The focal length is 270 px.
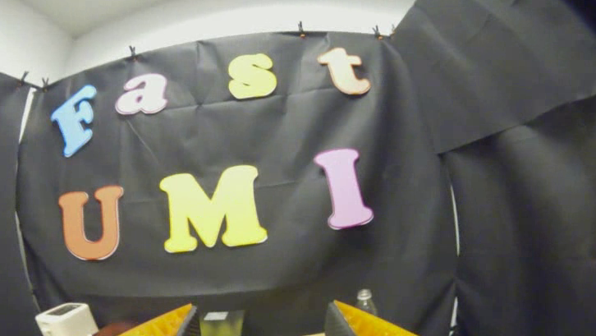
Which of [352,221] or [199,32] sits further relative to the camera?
[199,32]

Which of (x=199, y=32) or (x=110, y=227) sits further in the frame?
(x=199, y=32)

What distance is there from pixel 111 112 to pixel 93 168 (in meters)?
0.282

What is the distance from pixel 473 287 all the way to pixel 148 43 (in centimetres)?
188.9

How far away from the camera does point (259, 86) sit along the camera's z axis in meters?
1.011

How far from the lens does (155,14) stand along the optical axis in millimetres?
1139

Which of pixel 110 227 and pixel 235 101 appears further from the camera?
pixel 235 101

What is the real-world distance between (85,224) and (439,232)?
1341mm

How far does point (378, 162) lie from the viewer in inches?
37.40

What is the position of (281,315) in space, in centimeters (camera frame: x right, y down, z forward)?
(-3.8, 55.7, 76.3)

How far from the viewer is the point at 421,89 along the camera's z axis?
3.274ft

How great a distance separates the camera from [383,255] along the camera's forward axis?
86.9cm

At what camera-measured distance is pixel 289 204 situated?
88.8 centimetres

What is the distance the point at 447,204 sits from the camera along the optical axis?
3.005 ft

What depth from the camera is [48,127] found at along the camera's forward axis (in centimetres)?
71.7

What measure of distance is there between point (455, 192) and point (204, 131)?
3.236 ft

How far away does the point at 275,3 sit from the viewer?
1.232m

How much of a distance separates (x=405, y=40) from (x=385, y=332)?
126.3cm

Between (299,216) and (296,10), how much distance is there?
48.13 inches

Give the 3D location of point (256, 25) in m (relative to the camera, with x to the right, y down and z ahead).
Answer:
(-0.173, -0.833, 1.161)

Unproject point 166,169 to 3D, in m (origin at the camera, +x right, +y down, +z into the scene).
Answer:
(-0.471, -0.004, 0.870)
